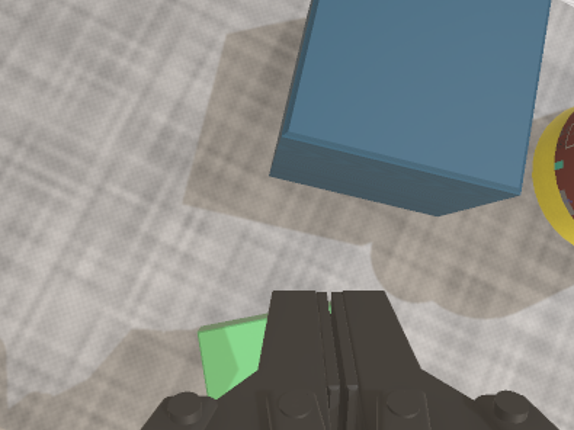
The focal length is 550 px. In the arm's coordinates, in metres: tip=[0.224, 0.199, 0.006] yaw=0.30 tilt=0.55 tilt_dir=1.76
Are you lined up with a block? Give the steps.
Block: at (414, 73)
Where the gripper would land: (290, 302)
Gap right in the picture ≈ 0.026 m
Gap up in the picture ≈ 0.060 m
Picture right, in the arm's axes = (cos(yaw), sin(yaw)) = (cos(0.30), sin(0.30)) = (0.955, 0.296)
Picture up, in the arm's axes = (-sin(yaw), cos(yaw)) = (-0.296, 0.955)
Move = gap right × picture right + gap up × picture up = 0.026 × (0.955, 0.296) + 0.060 × (-0.296, 0.955) = (0.007, 0.065) m
New position = tip + move = (0.224, 0.199) + (0.007, 0.065) = (0.231, 0.264) m
Distance to move = √(0.007² + 0.065²) = 0.065 m
Lined up (within 0.02 m)? 0.065 ≥ 0.02, so no
